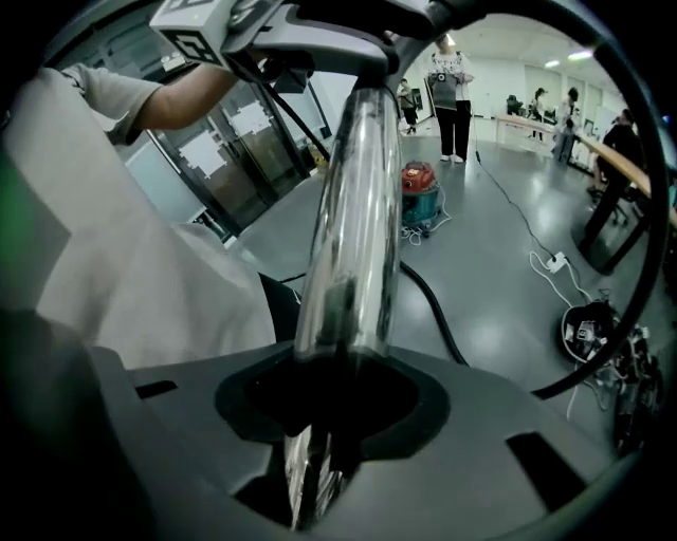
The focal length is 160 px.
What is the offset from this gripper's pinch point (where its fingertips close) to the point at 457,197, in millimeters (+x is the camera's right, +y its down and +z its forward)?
(1169, -691, 1113)

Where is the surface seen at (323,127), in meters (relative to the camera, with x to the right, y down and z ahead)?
(-0.218, -2.784, 2.642)

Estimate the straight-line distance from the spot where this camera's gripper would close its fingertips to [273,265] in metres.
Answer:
1.553

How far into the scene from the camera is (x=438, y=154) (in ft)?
6.135

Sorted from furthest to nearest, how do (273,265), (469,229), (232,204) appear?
(232,204), (273,265), (469,229)

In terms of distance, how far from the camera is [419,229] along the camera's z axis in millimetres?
1118

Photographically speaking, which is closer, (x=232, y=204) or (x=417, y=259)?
(x=417, y=259)

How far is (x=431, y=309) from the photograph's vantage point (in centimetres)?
80.0

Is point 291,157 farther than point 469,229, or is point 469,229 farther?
point 291,157

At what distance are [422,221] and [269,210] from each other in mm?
2338

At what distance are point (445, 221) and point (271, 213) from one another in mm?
2333

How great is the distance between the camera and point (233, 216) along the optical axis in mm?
2186

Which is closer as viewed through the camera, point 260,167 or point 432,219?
point 432,219

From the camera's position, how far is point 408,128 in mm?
3651

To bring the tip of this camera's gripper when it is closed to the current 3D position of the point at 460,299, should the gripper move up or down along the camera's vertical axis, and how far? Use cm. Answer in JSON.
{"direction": "down", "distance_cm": 14.5}

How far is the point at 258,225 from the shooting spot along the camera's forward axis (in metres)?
2.291

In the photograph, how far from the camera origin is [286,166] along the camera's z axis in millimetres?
2472

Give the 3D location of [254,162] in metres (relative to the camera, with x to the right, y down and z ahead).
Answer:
(-1.234, -1.594, 2.082)

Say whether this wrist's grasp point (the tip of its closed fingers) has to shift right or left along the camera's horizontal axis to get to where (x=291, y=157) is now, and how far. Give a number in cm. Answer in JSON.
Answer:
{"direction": "left", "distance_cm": 74.4}

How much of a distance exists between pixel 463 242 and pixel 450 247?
4.82 inches

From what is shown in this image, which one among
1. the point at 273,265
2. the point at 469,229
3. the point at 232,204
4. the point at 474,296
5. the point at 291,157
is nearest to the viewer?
the point at 474,296

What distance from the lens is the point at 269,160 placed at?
2.228 metres

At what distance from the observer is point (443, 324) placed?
71.8 centimetres

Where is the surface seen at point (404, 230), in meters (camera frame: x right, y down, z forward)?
(0.547, -0.263, 1.167)

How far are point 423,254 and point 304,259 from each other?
3.213ft

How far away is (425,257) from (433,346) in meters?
0.574

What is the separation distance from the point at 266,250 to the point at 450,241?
1.794 m
